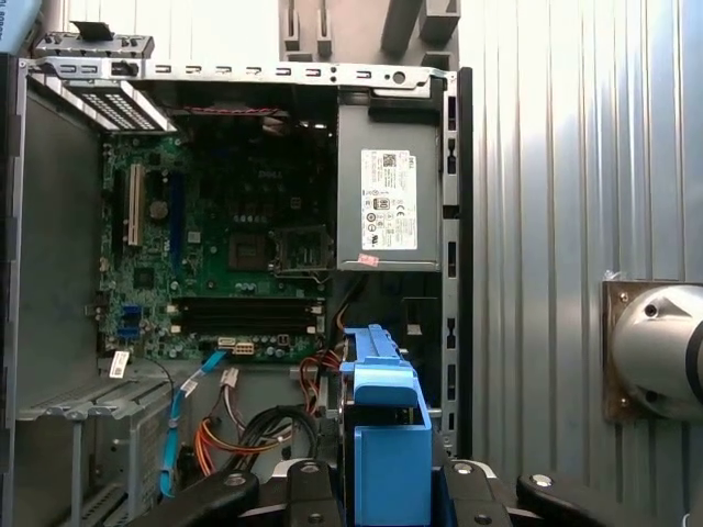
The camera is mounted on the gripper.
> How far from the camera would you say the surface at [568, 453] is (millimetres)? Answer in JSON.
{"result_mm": 495}
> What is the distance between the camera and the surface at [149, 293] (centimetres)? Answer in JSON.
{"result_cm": 46.2}
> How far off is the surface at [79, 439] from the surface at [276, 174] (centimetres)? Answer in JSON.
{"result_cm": 30.1}
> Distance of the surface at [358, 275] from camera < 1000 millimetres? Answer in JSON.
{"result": true}
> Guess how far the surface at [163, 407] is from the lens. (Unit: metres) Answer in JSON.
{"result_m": 0.394}
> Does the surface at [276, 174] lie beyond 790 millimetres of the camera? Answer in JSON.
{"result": false}
